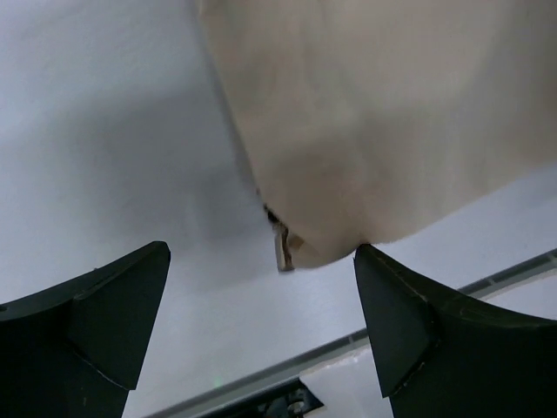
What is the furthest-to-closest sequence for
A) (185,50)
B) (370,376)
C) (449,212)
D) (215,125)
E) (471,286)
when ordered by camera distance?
1. (370,376)
2. (471,286)
3. (449,212)
4. (215,125)
5. (185,50)

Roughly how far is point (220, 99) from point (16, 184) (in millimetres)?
94

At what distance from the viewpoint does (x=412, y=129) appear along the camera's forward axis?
0.167 metres

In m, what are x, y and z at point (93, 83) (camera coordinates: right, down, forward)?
(-0.065, -0.047, 0.124)

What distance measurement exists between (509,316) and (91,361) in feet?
0.332

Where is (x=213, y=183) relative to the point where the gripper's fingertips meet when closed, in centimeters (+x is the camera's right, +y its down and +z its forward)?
(-2.2, -3.1, 1.4)

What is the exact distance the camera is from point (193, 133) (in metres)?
0.145

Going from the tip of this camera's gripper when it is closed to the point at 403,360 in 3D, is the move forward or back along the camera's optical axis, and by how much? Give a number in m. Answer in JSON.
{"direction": "back", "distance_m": 0.055}

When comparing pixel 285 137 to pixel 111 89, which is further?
pixel 285 137

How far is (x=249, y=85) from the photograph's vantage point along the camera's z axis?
137 millimetres

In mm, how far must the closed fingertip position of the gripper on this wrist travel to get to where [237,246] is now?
49

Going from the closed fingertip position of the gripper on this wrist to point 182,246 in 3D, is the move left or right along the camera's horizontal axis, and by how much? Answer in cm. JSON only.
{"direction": "left", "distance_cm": 4.4}

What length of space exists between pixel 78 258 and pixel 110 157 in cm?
6.7

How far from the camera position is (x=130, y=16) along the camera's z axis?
113mm

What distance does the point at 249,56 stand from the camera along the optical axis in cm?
13.0

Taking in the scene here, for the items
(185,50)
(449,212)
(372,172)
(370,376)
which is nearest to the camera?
(185,50)

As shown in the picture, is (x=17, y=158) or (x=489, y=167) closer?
(x=17, y=158)

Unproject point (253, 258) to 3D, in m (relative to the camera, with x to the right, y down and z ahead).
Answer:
(-0.011, 0.028, 0.207)

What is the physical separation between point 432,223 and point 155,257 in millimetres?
173

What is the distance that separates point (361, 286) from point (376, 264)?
23 mm

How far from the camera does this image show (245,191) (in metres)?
0.171

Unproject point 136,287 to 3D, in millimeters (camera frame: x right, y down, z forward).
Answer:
(-47, 26, 117)

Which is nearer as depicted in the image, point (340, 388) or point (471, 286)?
point (471, 286)

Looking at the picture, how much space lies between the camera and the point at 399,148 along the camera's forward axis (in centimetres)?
17.3

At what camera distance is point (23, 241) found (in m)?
0.164

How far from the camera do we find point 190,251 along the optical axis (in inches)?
7.56

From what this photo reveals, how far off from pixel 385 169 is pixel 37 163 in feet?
0.532
